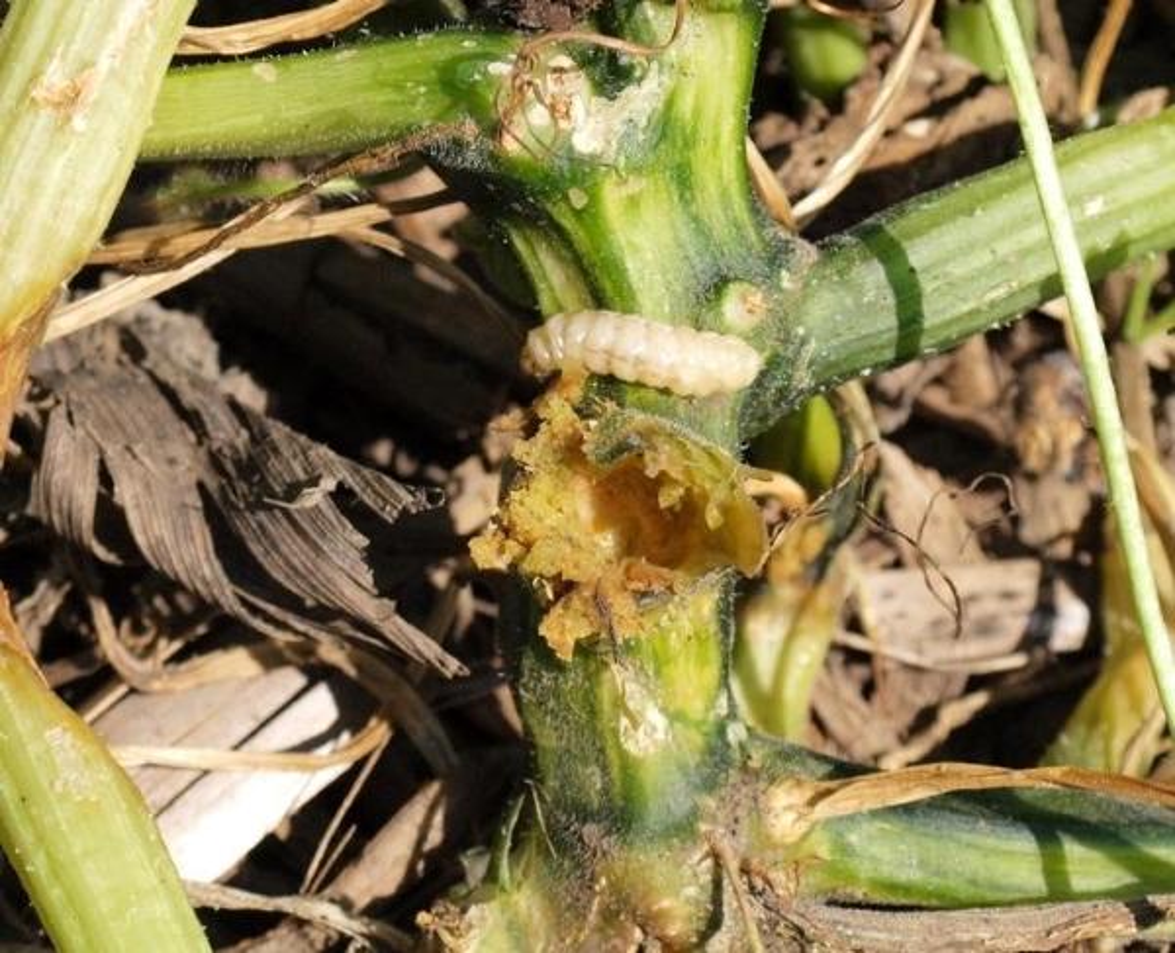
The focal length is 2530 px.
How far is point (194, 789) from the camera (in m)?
0.29
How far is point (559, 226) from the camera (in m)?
0.25
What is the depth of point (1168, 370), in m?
0.33
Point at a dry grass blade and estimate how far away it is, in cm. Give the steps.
Pixel: (249, 237)
Edge pixels: (89, 261), (390, 214)
Apparent size = √((390 - 89)² + (261 - 214)²) = 305 px
Real size ≈ 3.4 cm
Depth = focal length × real size / apparent size = 2530 × 3.4 / 305 = 28.2 cm
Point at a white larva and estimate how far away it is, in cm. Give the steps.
Pixel: (643, 353)
Edge pixels: (527, 337), (762, 366)
Apparent size = √((762 - 527)² + (366 - 337)²) = 237 px
Real size ≈ 2.3 cm
Depth = focal length × real size / apparent size = 2530 × 2.3 / 237 = 24.6 cm
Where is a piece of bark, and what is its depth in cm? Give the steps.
Pixel: (214, 490)
Edge pixels: (34, 368), (461, 666)
Apparent size = √((461 - 34)² + (666 - 368)²) = 521 px
Real size ≈ 5.8 cm
Depth = focal length × real size / apparent size = 2530 × 5.8 / 521 = 28.2 cm
